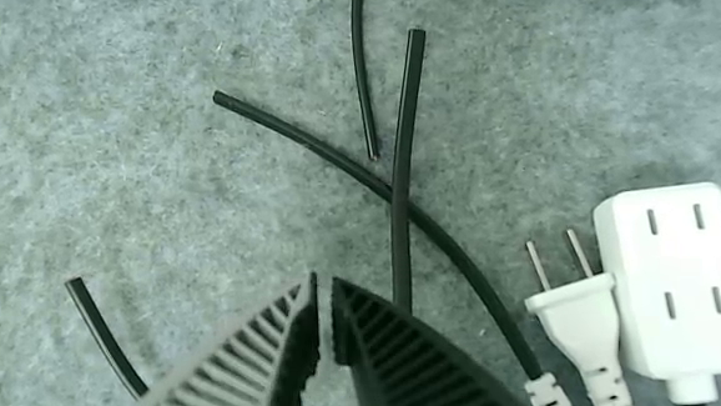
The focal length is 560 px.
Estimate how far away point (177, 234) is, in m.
0.163
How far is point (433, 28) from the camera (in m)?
0.167
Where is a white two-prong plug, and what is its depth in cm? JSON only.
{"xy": [578, 315], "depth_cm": 14.5}
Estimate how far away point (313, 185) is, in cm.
16.3
